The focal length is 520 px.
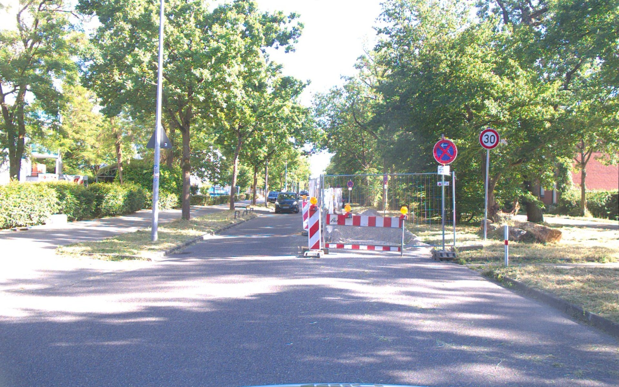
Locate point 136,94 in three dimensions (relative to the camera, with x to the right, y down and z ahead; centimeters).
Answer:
(-711, -367, 2085)

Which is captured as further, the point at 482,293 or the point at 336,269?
the point at 336,269

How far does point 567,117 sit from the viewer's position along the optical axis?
67.5 ft

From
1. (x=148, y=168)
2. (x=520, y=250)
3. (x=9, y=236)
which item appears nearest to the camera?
(x=520, y=250)

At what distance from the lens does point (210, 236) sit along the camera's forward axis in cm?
1936

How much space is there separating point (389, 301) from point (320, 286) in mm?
1494

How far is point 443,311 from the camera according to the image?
7023 mm

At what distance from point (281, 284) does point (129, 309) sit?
8.78 ft

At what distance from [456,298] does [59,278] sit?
732 centimetres

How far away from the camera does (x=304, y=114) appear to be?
130 feet

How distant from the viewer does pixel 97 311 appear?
704cm

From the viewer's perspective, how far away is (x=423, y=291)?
8.45 m

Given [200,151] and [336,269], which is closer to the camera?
[336,269]

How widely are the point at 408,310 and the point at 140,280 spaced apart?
5.21 m

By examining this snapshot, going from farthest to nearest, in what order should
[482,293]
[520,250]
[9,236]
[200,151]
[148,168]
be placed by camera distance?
[200,151] > [148,168] > [9,236] > [520,250] > [482,293]

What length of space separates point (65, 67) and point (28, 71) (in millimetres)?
1525

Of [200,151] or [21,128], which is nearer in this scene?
[21,128]

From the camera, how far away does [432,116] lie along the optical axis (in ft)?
70.5

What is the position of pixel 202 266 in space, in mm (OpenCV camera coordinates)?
(-2483, 1604, 11547)

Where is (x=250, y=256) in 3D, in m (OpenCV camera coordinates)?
(-1.63, 1.60, 13.23)

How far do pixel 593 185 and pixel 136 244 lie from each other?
1543 inches

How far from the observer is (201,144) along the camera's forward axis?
4091 cm

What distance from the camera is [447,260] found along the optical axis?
12.5 meters
